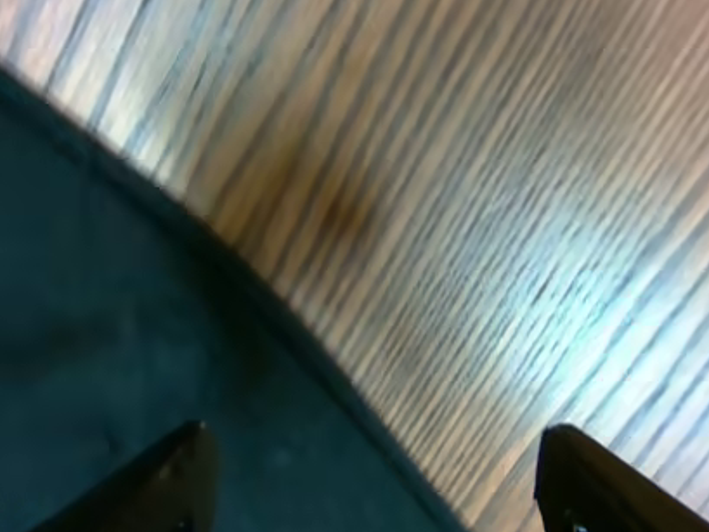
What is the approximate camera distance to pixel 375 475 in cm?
16.3

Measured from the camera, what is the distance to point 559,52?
125 mm

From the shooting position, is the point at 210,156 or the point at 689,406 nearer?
the point at 210,156

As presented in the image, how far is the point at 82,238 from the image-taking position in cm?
13.5

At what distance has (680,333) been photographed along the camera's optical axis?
0.499ft

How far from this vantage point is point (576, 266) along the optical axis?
0.14m

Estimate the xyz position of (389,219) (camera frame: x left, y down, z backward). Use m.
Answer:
(-0.009, -0.011, -0.137)

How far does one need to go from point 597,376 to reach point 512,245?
4.8cm

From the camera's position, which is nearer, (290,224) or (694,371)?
(290,224)

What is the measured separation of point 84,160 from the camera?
0.420ft

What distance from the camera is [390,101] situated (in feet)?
0.42

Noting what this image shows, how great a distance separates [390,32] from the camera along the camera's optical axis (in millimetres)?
122

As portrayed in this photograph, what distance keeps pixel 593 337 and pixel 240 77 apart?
11.2 cm

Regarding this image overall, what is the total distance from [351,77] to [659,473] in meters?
0.15

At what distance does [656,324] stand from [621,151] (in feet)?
0.17

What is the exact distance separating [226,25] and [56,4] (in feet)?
0.11

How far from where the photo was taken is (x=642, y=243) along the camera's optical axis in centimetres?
14.3

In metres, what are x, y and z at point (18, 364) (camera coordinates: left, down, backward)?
(0.085, 0.025, -0.145)

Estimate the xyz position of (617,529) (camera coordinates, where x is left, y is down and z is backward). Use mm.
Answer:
(-32, 32, -67)

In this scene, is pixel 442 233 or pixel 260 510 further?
pixel 260 510

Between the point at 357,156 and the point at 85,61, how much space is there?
2.44 inches
